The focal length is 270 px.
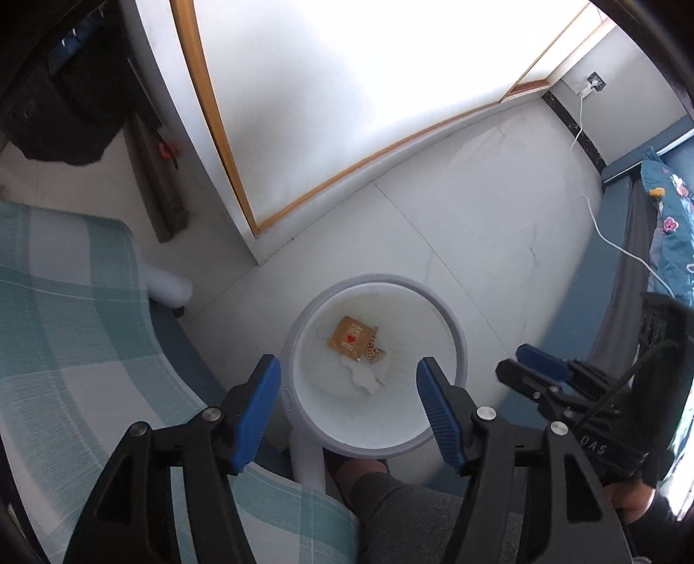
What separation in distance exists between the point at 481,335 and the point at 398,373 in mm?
207

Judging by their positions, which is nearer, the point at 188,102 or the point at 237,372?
the point at 188,102

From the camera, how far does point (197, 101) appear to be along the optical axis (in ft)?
0.375

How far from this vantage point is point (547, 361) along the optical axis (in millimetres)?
174

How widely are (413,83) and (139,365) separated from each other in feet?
1.415

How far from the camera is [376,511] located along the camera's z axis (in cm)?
20.7

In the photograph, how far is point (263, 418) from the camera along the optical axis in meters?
0.090

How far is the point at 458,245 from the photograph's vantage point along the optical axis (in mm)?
536

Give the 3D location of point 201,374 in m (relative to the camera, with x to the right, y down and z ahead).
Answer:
(-0.181, 0.098, 0.290)

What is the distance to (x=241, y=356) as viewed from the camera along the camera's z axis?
1.455 feet

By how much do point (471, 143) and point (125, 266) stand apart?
801 mm

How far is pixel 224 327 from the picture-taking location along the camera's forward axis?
1.460 feet

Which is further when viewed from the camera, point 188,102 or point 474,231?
point 474,231

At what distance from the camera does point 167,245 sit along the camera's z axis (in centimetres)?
44.4

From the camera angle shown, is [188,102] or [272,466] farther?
[272,466]

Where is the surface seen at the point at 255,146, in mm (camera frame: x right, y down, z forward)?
(-81, -134, 202)

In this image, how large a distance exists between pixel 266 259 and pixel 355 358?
0.240 meters

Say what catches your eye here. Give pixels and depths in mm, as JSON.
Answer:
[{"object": "white bin", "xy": [451, 329], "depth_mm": 277}, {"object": "small patterned scrap", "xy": [374, 352], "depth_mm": 470}]
